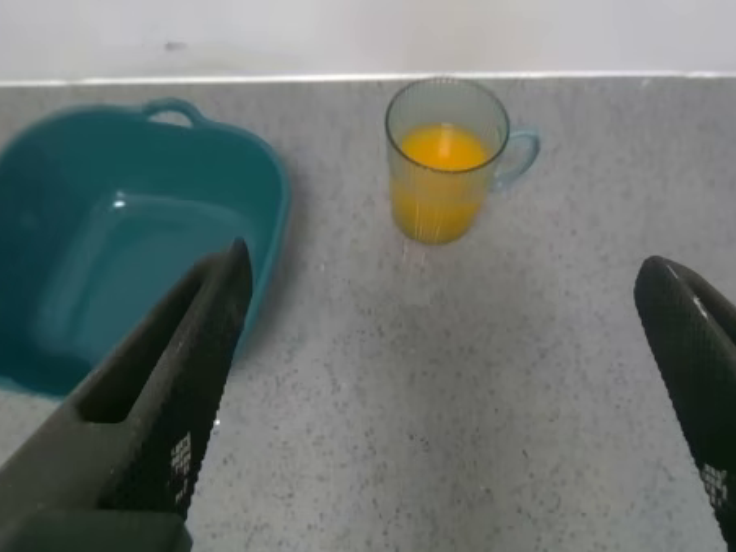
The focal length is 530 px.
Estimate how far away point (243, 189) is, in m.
0.41
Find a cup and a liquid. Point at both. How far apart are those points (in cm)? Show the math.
Cup: pixel (446, 122), depth ≈ 39.4 cm
Liquid: pixel (437, 197), depth ≈ 37.3 cm
Offset in the image plane ≈ 6.0 cm
Depth offset = 39.4 - 37.3 = 2.1 cm
Total distance = √(offset in the image plane² + depth offset²) = √(6.0² + 2.1²) = 6.4 cm
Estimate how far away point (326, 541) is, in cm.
34.5
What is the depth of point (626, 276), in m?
0.43
